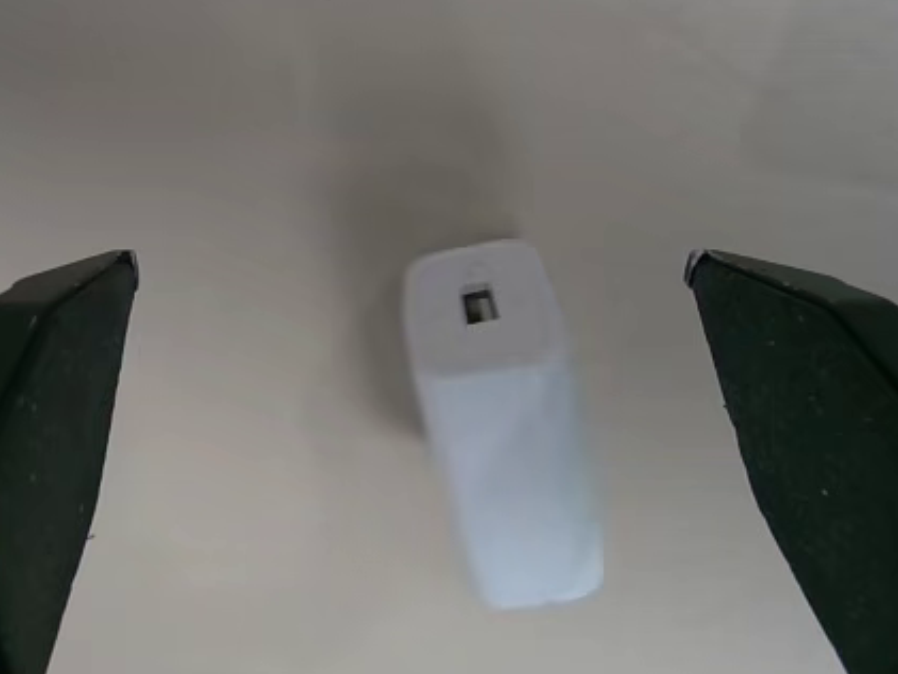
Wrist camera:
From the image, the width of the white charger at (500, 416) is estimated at 2.1 cm.
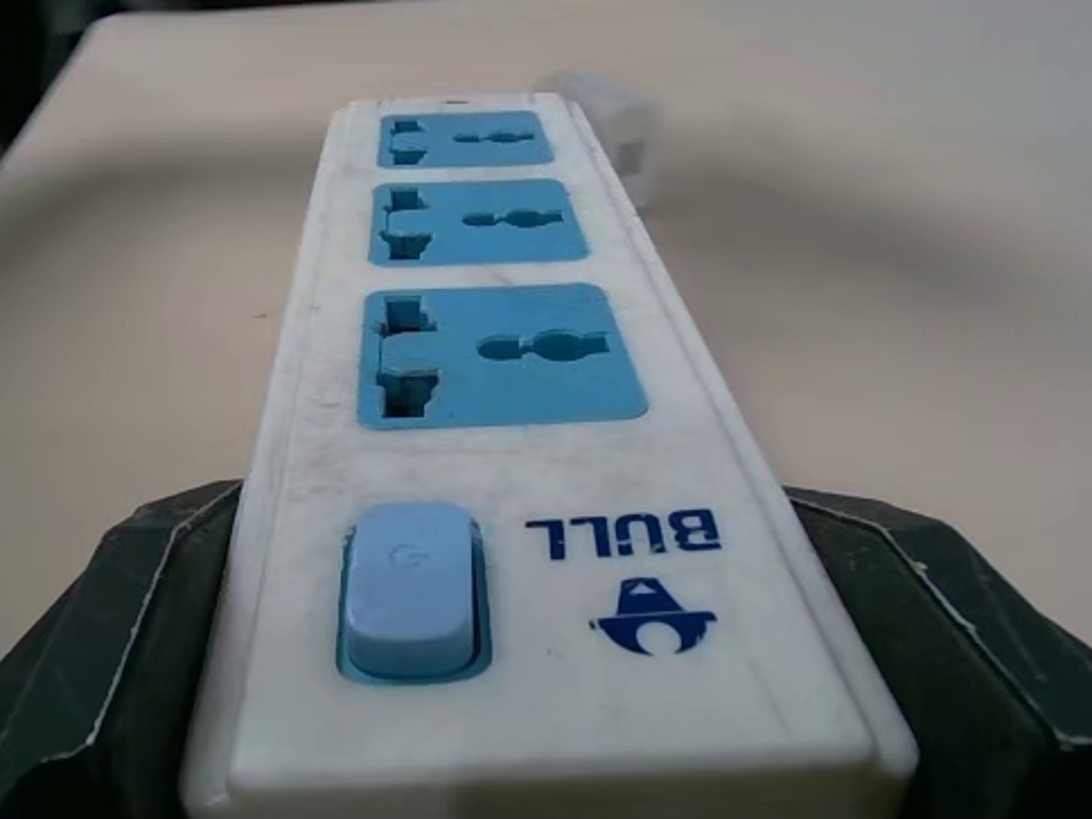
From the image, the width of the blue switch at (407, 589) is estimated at 1.1 cm.
